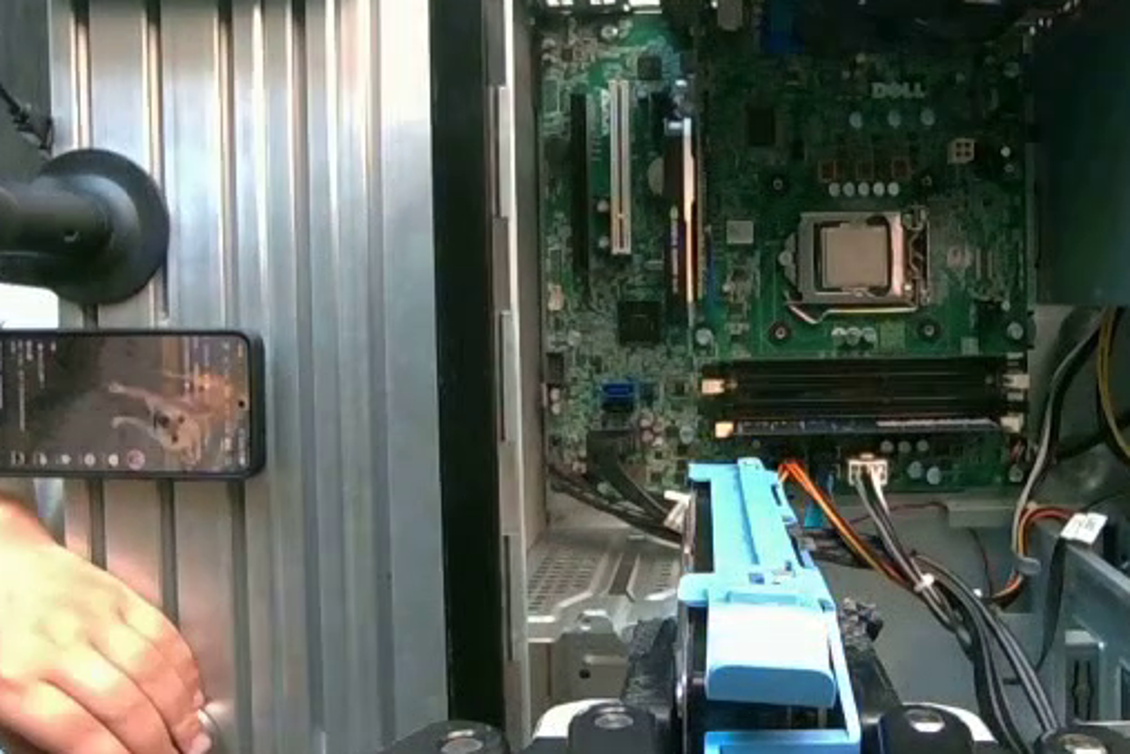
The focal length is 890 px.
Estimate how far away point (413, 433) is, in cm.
47.0
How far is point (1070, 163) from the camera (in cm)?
40.7
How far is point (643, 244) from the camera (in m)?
0.446
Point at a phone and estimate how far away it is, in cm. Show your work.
Pixel: (81, 402)
Edge pixels: (124, 331), (124, 476)
Apparent size = 476 - 331 = 145 px
Real size: about 7.7 cm
Distance = focal length * real size / apparent size = 890 * 7.7 / 145 = 47.3 cm
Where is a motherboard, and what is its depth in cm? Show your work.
Pixel: (790, 264)
Edge pixels: (544, 252), (1026, 252)
Apparent size = 1026 - 544 = 482 px
Real size: about 24.3 cm
Distance = focal length * real size / apparent size = 890 * 24.3 / 482 = 44.9 cm
